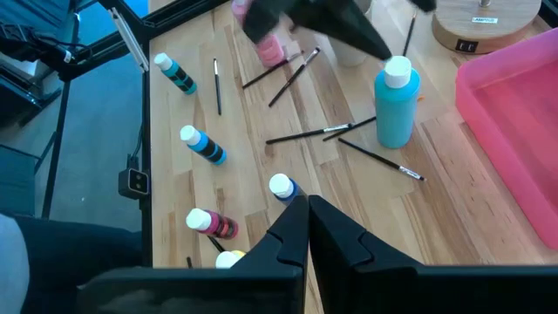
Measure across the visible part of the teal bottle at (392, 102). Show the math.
True size ≈ 4.5 cm
Edges: (375, 102), (416, 102)
Size in the image = 416 − 375 = 41 px
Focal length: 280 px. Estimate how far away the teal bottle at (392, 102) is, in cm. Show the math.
Depth = focal length × true size / size in the image = 280 × 4.5 / 41 = 30.7 cm
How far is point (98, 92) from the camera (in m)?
2.130
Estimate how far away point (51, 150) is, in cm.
203.2
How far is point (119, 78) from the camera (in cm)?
211.2
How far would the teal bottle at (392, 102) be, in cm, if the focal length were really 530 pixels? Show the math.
Depth = focal length × true size / size in the image = 530 × 4.5 / 41 = 58.2 cm
